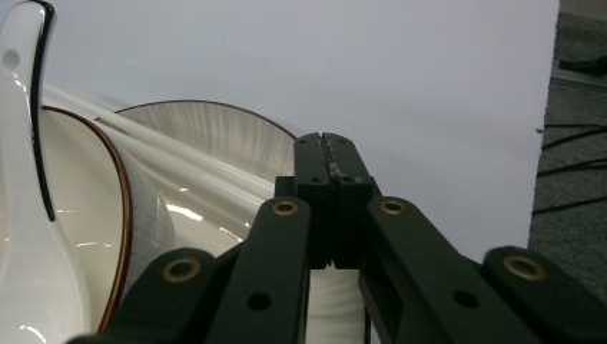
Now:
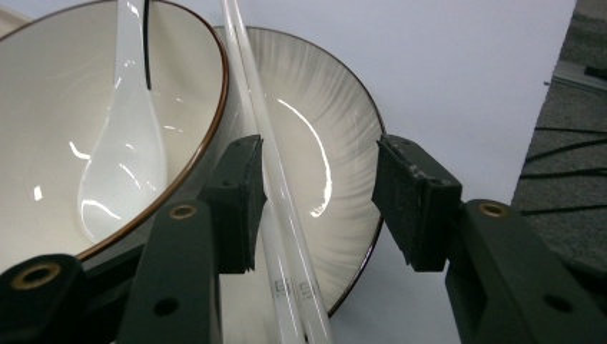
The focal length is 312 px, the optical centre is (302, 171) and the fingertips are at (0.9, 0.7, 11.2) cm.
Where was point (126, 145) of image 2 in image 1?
[31, 281]
